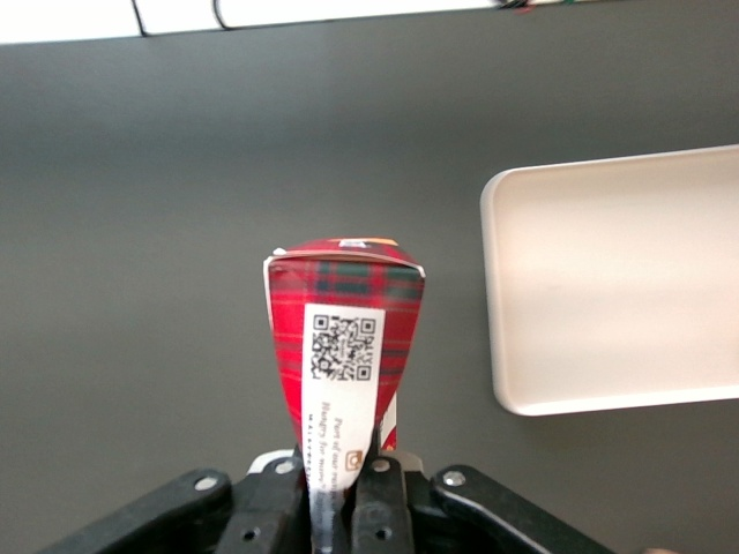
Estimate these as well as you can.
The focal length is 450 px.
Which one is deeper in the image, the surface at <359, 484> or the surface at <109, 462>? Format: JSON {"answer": "surface at <109, 462>"}
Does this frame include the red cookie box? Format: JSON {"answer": true}
